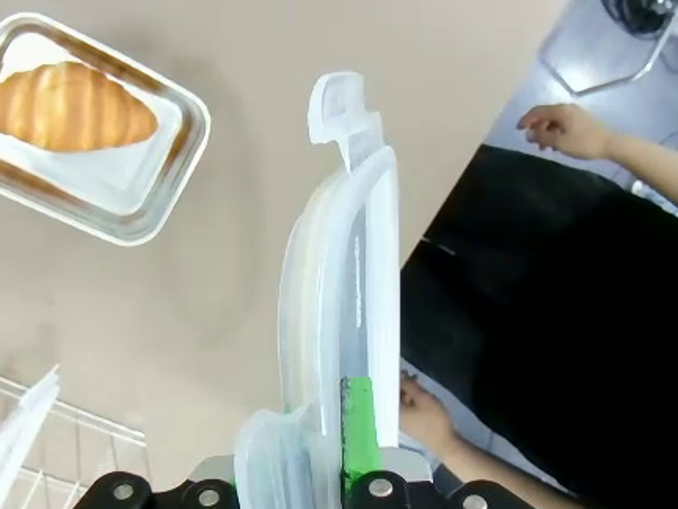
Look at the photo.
Looking from the camera, how much further away is the surface at (278, 134) than the surface at (8, 124)? Measure in inches. Leave out the unit.
5.3
In terms of distance to the camera, which is greater: the surface at (33, 150) or the surface at (94, 291)?
surface at (94, 291)
Say the depth of the surface at (203, 351). Measure in inches. Leave out the unit.
21.2
what is distance of the surface at (267, 357) to the camera
Measure in inches. Leave out the unit.
22.6
Is the surface at (419, 49) less than 9 in out from the lens? Return a boolean.
False
